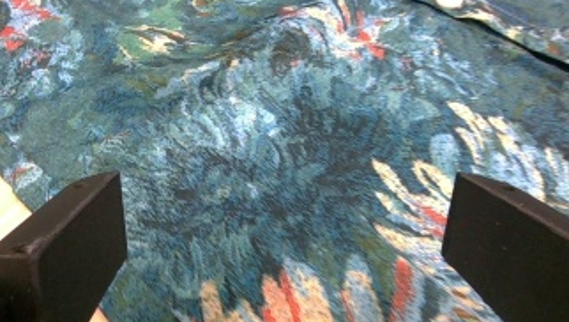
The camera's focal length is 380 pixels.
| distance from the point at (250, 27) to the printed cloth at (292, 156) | 7.1 cm |
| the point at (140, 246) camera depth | 12.2 cm |
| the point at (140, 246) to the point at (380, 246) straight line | 8.0 cm |
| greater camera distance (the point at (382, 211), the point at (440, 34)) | The point at (440, 34) |
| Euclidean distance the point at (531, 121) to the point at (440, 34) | 5.7 cm |
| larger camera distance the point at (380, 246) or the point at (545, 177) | The point at (545, 177) |
